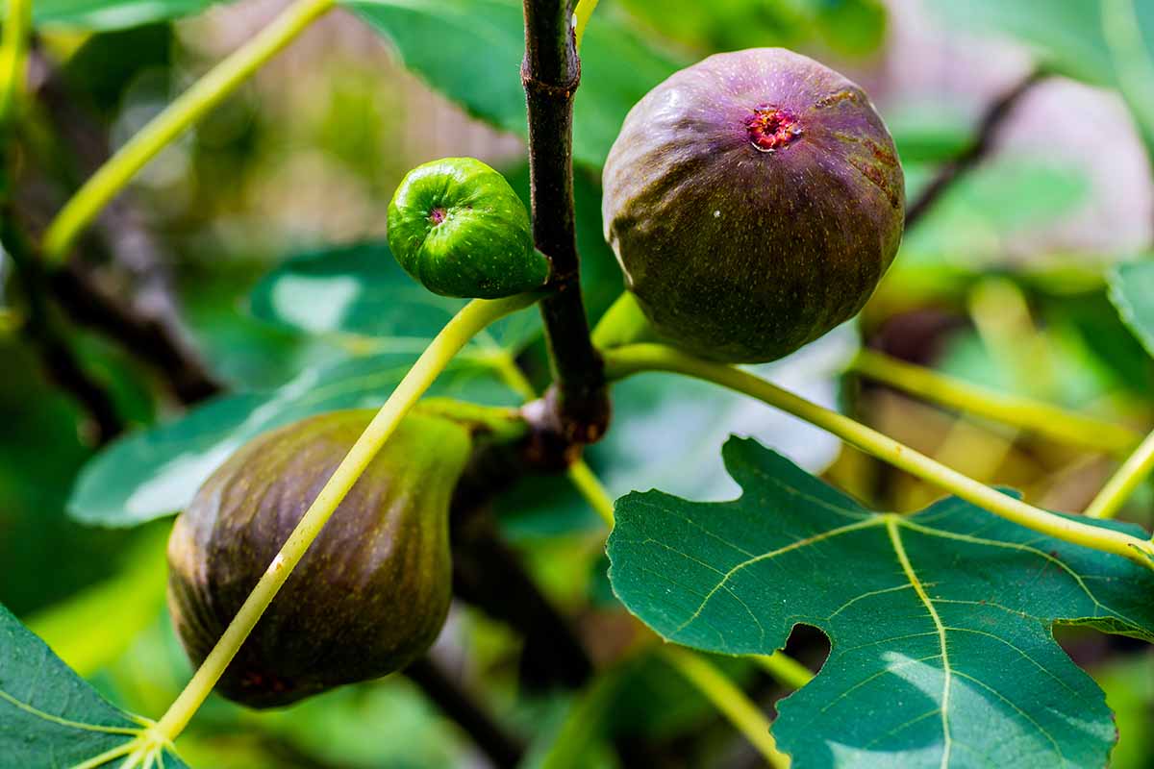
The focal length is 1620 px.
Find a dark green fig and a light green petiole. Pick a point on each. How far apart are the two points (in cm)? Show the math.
Dark green fig: pixel (752, 203), depth ≈ 22.8 cm
Light green petiole: pixel (329, 502), depth ≈ 22.5 cm
Gap across the image ≈ 7.2 cm
Depth gap = 22.8 − 22.5 = 0.3 cm
Total distance = √(gap across the image² + depth gap²) = √(7.2² + 0.3²) = 7.2 cm
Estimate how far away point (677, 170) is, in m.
0.230
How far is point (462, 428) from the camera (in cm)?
27.5
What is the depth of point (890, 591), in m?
0.251
